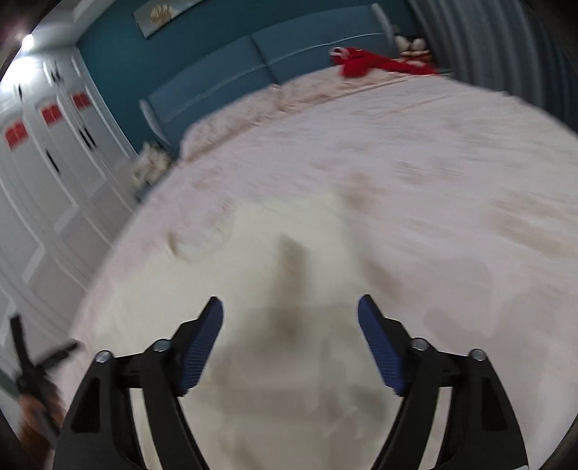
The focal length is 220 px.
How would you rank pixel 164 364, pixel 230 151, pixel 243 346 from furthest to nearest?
pixel 230 151
pixel 243 346
pixel 164 364

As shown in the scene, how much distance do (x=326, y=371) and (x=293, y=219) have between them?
0.719ft

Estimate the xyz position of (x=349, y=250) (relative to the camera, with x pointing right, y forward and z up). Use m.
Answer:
(0.066, 0.247, -0.009)

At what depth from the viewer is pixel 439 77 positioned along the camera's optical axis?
2.222 ft

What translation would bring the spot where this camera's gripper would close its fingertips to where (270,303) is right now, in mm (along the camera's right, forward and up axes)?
(-24, 113, -30)

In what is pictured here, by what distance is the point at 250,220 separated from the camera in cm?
37.9

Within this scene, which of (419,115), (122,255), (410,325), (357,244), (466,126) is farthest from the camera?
(122,255)

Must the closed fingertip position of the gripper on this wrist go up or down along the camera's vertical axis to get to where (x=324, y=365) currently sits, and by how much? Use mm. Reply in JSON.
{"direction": "down", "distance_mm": 69}

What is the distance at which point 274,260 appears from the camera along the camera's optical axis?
0.939 ft

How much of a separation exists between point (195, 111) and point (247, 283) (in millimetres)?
1516

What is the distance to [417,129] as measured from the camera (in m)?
0.385

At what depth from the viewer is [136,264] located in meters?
0.482

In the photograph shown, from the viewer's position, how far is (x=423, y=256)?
201 mm

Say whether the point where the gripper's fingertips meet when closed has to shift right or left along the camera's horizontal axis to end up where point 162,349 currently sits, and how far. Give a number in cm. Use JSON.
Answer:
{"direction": "left", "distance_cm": 5.0}

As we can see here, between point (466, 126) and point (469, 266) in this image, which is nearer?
point (469, 266)

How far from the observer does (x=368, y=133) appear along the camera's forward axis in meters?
0.448

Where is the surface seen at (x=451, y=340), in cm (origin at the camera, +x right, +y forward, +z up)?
(13.1, 13.4, -7.9)

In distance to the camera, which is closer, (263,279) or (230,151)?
(263,279)

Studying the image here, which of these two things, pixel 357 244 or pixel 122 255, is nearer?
pixel 357 244

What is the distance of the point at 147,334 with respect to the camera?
28.9cm

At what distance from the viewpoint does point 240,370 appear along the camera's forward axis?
0.195m

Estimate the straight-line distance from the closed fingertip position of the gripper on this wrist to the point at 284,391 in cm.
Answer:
10.1

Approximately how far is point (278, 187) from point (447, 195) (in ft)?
0.971

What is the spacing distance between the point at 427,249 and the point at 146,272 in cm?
51.7

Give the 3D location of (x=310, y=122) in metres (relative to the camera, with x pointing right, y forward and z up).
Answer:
(0.067, 0.664, 0.396)

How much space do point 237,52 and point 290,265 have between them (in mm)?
1567
